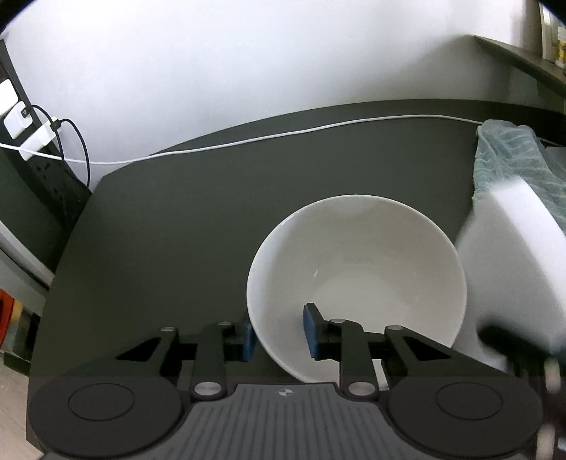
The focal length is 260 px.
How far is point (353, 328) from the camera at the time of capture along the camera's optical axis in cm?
9.6

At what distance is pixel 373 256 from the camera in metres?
0.19

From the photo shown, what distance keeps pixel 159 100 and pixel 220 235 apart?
359 millimetres

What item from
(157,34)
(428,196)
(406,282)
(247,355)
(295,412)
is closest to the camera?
(295,412)

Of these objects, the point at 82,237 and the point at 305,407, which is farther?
the point at 82,237

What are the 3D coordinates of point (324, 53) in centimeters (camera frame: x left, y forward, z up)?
(-7.2, 37.7, 34.0)

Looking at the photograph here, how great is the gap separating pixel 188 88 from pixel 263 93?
0.14 m

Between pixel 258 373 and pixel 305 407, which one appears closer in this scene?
pixel 305 407

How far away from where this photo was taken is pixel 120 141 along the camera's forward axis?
0.49 meters

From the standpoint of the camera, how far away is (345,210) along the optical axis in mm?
179

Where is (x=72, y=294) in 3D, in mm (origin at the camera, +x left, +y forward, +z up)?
(305, 286, -71)

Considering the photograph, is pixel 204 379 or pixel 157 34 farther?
pixel 157 34

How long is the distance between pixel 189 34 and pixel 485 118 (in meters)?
0.55

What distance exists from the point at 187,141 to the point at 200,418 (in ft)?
1.71

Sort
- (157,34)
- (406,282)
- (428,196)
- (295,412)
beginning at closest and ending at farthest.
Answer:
(295,412), (406,282), (428,196), (157,34)

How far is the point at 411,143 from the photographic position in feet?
1.05

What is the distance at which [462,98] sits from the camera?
0.41 metres

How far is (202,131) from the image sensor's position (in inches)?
19.40

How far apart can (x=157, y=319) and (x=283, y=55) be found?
451mm

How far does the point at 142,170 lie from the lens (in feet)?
1.47

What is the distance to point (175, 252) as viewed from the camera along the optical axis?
11.30 inches

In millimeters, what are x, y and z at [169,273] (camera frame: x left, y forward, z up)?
(124, 270, -31)

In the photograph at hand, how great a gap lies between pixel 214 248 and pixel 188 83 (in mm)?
353
